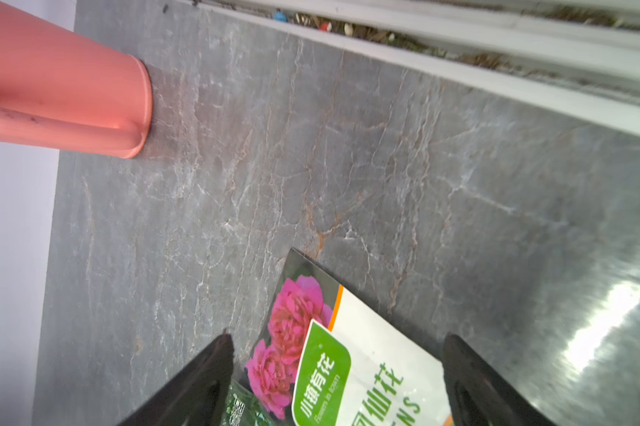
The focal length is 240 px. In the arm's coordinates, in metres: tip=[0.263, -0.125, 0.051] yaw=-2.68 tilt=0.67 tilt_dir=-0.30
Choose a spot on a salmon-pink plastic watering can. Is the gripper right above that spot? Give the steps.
Salmon-pink plastic watering can: at (59, 95)
Spot straight below the gripper: (373, 314)
Offset right in the image ≈ -0.219 m
Offset up in the image ≈ 0.126 m
Image right, in the arm's axes = (cos(yaw), sin(yaw)) = (cos(-2.68), sin(-2.68)) = (-0.895, -0.445)
Image up, in the arm's axes = (-sin(yaw), cos(yaw)) = (0.445, -0.895)
Move = offset right · image right + offset up · image up = -0.219 · (-0.895, -0.445) + 0.126 · (0.445, -0.895) = (0.252, -0.015) m
Goal = tip + move = (0.263, -0.125) + (0.252, -0.015) = (0.515, -0.140) m
Distance to move = √(0.252² + (-0.015)²) = 0.252 m
Lined up (within 0.02 m)? 0.252 ≥ 0.02, so no
